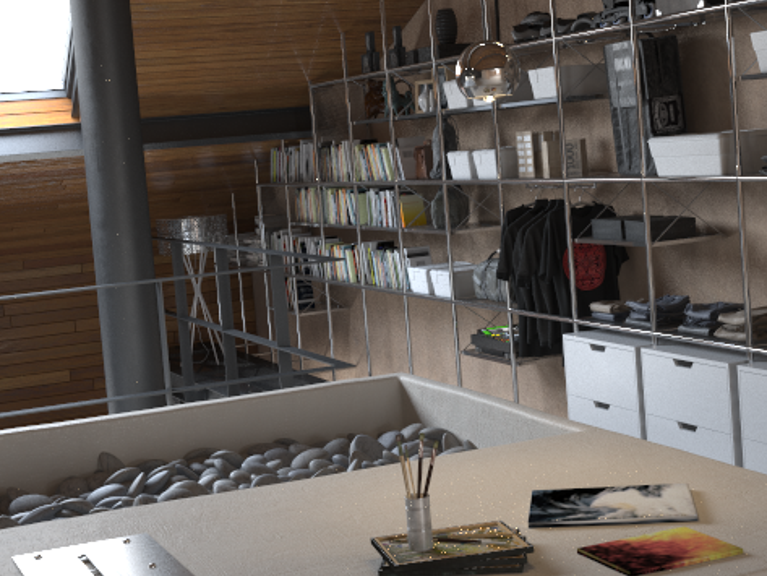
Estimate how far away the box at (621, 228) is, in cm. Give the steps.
Edge pixels: (591, 229), (645, 231)
Real size ≈ 21.6 cm
Size in the image = √((645 - 591)² + (231 - 229)²) = 54 px
Focal length ≈ 1440 px
Distance from the camera = focal length × real size / size in the image = 1440 × 21.6 / 54 = 576.0 cm
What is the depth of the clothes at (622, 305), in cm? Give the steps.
Edge pixels: (589, 306), (648, 305)
Real size ≈ 23.9 cm
Size in the image = √((648 - 589)² + (306 - 305)²) = 59 px
Distance from the camera = focal length × real size / size in the image = 1440 × 23.9 / 59 = 583.3 cm
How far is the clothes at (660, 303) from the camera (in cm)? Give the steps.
Edge pixels: (627, 306), (690, 301)
Real size ≈ 24.7 cm
Size in the image = √((690 - 627)² + (306 - 301)²) = 63 px
Distance from the camera = focal length × real size / size in the image = 1440 × 24.7 / 63 = 564.6 cm
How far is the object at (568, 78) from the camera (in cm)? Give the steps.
Edge pixels: (530, 84), (606, 79)
Real size ≈ 32.2 cm
Size in the image = √((606 - 530)² + (84 - 79)²) = 76 px
Distance from the camera = focal length × real size / size in the image = 1440 × 32.2 / 76 = 610.1 cm
